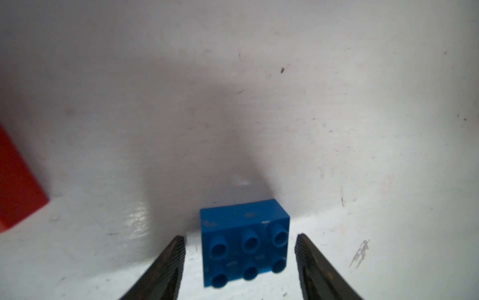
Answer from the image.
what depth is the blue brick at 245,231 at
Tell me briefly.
Estimated at 8.3 centimeters.
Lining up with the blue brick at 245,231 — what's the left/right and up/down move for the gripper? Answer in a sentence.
The offset is 0.3 centimeters to the right and 1.6 centimeters up.
